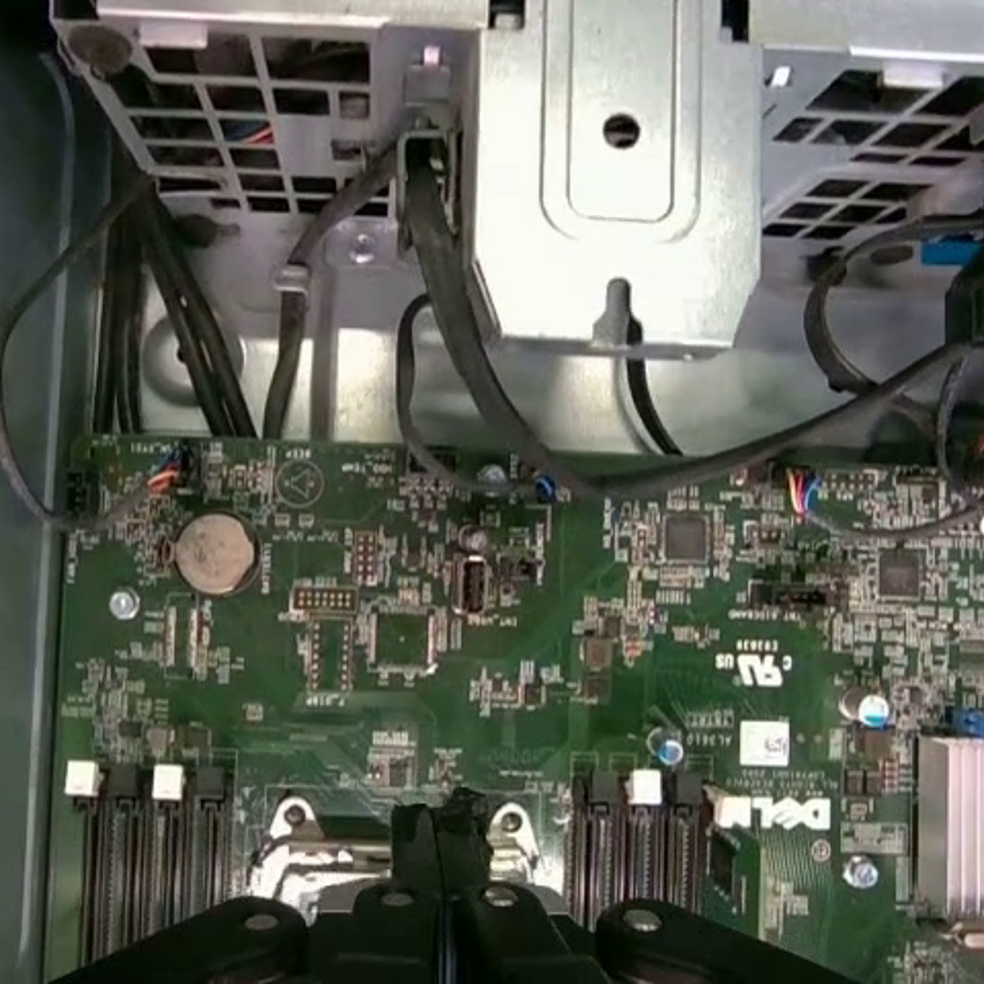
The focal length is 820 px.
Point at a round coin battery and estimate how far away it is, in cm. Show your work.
Location: (218, 550)
Edge pixels: (171, 553), (259, 553)
Apparent span = 259 − 171 = 88 px
True span ≈ 2.2 cm
Depth = focal length × true span ÷ apparent span = 820 × 2.2 ÷ 88 = 20.5 cm
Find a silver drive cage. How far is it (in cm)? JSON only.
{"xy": [613, 167], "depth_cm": 13.4}
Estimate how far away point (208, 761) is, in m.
0.21
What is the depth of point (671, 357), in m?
0.14
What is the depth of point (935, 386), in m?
0.22
